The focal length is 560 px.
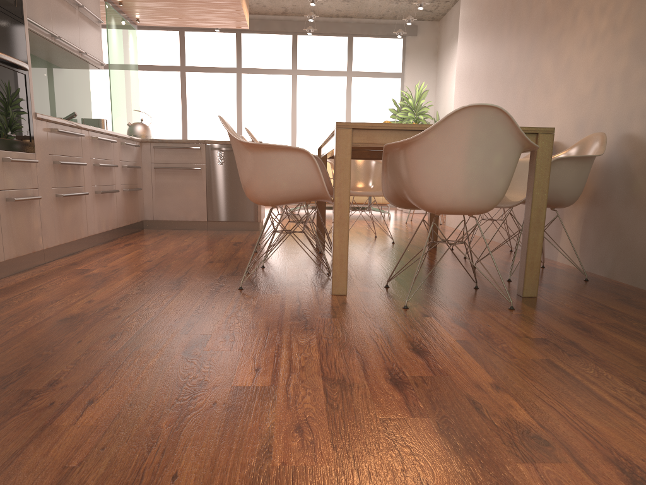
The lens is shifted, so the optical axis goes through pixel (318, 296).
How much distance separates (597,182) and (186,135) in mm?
8436

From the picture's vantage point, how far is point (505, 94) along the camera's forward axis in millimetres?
5083

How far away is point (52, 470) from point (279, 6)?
9982mm

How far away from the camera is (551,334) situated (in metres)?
2.11

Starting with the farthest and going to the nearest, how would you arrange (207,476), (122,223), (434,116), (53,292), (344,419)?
1. (434,116)
2. (122,223)
3. (53,292)
4. (344,419)
5. (207,476)

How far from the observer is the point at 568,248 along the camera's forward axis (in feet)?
12.7

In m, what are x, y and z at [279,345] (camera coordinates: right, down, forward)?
(-0.14, 0.17, 1.90)

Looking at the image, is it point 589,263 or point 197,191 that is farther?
point 197,191

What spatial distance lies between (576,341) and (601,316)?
0.49 m

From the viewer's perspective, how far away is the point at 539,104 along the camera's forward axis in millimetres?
4361

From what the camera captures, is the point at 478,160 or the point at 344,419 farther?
the point at 478,160

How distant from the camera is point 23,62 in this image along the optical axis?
3054 millimetres

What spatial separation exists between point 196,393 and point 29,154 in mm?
2456

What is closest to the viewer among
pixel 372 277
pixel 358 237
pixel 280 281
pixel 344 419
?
pixel 344 419

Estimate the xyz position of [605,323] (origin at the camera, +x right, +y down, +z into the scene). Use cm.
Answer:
(118, 11, 228)

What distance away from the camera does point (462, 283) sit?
3109 mm

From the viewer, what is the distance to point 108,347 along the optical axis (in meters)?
1.84

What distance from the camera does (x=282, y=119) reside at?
34.3 ft

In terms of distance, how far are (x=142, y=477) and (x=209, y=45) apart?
411 inches

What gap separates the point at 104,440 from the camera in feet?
3.92

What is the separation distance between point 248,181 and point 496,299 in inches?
53.1

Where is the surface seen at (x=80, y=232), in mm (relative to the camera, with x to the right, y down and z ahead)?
(-1713, -463, 3999)

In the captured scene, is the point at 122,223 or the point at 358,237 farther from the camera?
the point at 358,237
